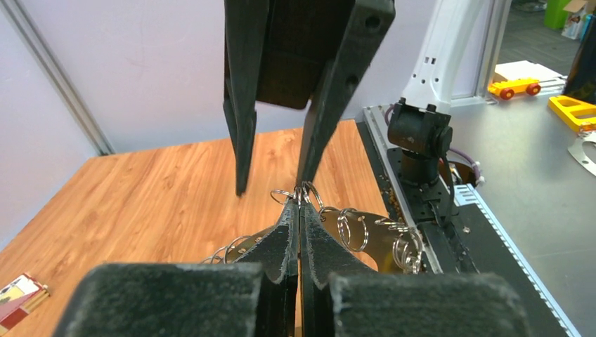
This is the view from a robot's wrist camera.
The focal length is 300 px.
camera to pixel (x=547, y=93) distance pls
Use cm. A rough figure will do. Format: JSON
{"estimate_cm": 72}
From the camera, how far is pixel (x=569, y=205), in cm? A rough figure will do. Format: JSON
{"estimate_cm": 45}
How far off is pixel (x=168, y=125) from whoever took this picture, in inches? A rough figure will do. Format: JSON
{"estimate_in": 32}
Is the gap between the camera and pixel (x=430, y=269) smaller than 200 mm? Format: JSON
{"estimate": false}
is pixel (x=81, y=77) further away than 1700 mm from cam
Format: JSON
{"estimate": false}
